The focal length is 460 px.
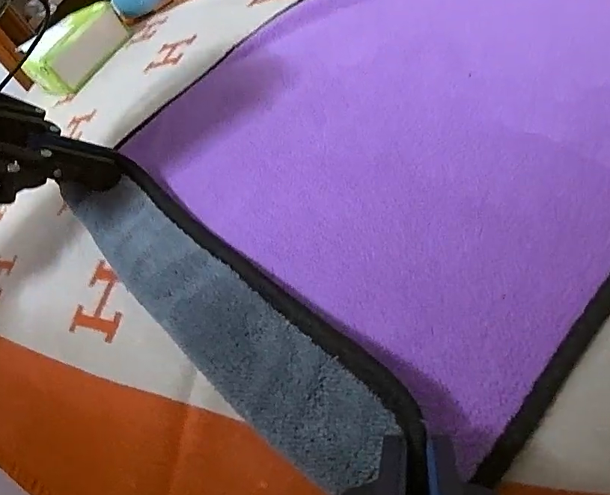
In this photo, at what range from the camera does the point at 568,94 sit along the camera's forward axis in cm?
17.9

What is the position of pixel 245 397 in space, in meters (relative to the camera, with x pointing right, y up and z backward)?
(-0.023, -0.054, -0.162)

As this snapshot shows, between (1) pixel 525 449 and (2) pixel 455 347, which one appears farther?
(2) pixel 455 347

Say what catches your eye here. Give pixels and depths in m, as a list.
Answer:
- green tissue box [75,46]: 0.428 m
- towel [456,165]: 0.182 m

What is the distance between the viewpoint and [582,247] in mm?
142

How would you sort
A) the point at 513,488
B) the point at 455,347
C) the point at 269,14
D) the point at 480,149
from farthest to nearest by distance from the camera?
the point at 269,14
the point at 480,149
the point at 455,347
the point at 513,488

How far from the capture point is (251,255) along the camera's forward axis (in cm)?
20.0

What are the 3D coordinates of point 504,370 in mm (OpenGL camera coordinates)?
(63, -39, -132)

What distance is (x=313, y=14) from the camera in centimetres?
29.9

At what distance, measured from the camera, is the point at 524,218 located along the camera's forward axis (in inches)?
6.19

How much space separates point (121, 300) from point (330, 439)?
0.147m

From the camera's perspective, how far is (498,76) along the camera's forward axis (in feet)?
0.658

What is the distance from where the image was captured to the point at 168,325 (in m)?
0.198

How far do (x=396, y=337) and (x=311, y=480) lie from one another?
0.057 m

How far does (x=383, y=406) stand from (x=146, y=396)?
0.114 metres

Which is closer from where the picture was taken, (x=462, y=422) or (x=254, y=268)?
(x=462, y=422)

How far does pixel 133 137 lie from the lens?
30.6 cm

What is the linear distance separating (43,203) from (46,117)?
0.186 metres
